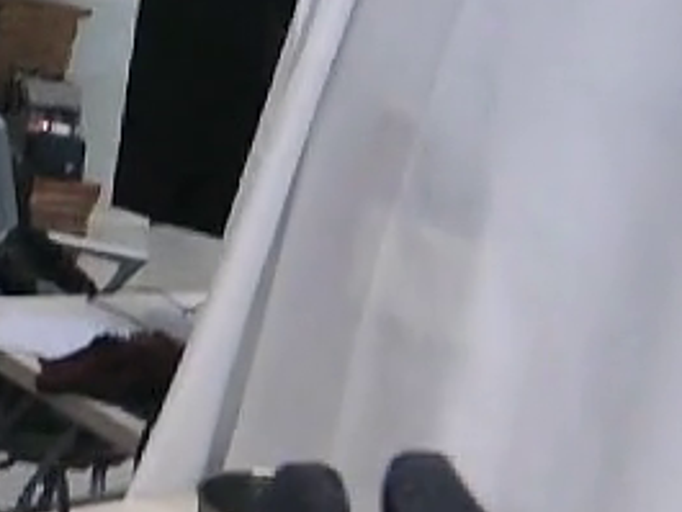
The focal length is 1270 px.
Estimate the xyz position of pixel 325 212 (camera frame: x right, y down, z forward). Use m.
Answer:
(-0.012, -0.034, 0.978)

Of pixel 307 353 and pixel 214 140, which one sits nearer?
pixel 307 353

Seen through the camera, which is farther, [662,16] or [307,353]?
[307,353]

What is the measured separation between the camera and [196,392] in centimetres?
104.4

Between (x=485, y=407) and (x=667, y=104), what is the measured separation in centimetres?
23.7

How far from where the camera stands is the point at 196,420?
3.445 ft

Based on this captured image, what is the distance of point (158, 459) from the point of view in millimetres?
1060

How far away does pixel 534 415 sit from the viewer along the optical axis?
83.2cm

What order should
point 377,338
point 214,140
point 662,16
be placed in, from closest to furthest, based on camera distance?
point 662,16
point 377,338
point 214,140

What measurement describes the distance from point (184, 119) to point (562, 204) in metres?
1.037

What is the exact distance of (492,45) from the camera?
0.857 metres

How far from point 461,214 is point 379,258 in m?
0.084

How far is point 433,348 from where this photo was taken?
89.1 cm

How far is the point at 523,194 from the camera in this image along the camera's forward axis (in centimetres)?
83.7

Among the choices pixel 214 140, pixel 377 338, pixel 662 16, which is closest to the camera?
pixel 662 16

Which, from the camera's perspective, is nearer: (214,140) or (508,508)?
(508,508)

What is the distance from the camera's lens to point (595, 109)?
79.8 cm

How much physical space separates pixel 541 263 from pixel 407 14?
216 mm

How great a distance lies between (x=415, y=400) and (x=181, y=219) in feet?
3.078

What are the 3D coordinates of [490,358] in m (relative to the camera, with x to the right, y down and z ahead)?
(0.101, 0.069, 0.857)

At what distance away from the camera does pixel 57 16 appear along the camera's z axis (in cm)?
402.8

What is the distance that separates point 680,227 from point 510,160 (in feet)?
0.433

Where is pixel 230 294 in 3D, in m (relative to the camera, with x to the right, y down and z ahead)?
(-0.089, 0.031, 1.021)
